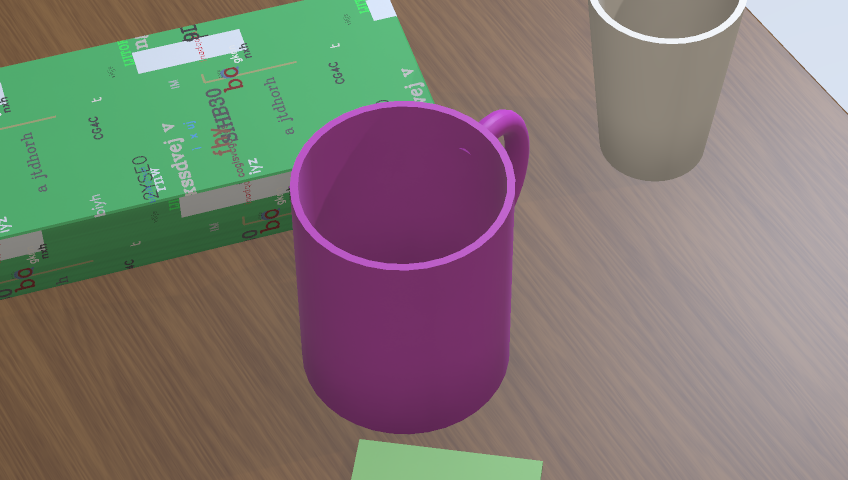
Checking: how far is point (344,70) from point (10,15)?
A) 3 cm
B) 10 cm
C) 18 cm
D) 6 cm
C
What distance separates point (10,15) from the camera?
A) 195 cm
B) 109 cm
B
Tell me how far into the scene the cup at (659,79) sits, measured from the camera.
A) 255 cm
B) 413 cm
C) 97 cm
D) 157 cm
C
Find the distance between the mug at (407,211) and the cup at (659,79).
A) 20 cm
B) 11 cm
B
